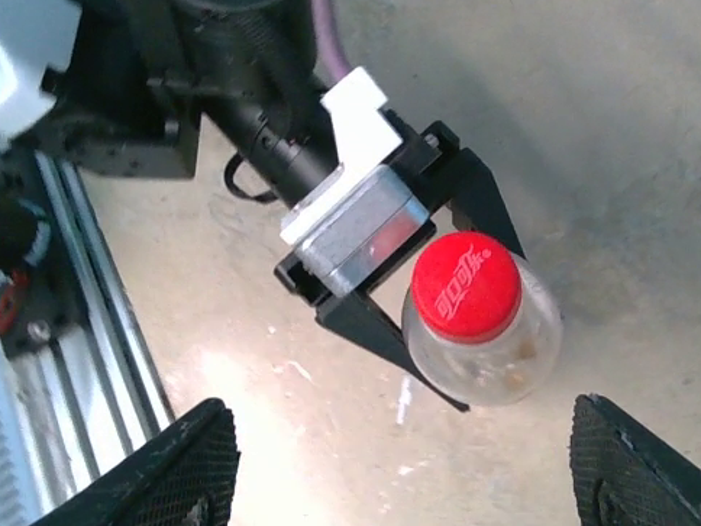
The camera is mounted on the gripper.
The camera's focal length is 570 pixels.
camera depth of the bottle seen at [519, 355]:
8 inches
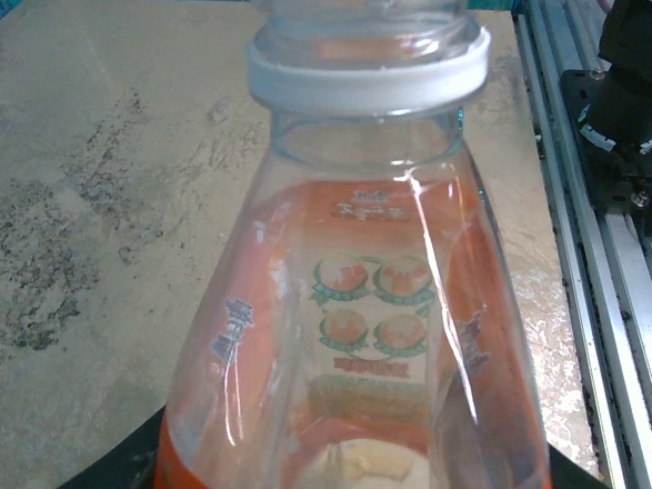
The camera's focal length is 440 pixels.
camera depth of the rail seen at [607, 256]:
14 inches
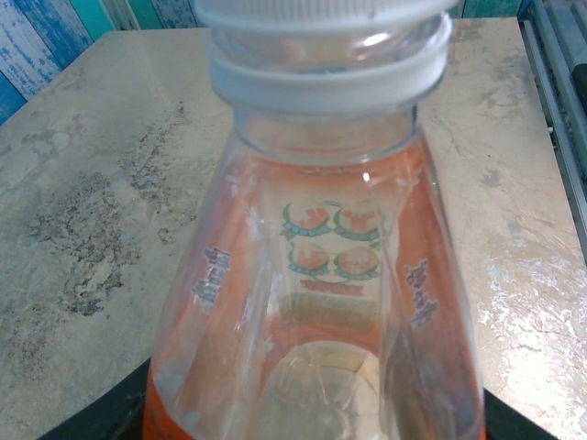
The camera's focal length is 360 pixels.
camera depth of point [426, 99]:
16 inches
